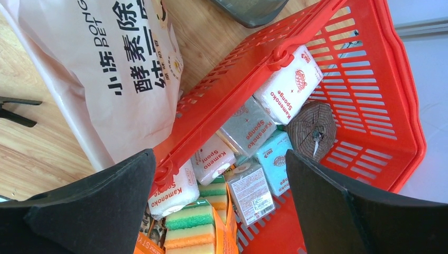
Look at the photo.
Which direction and how far sideways to align the fingertips with the red basket at pixel (366, 88) in centimeters? A rough figure will do.
=> 23 cm right
What's the remaining forward stroke to the red basket at pixel (366, 88) in centimeters? A rough figure will do.
=> 19 cm
What is the distance that the fingertips are from the printed paper litter bag at pixel (100, 44) in centimeters? A rough figure will do.
=> 11 cm
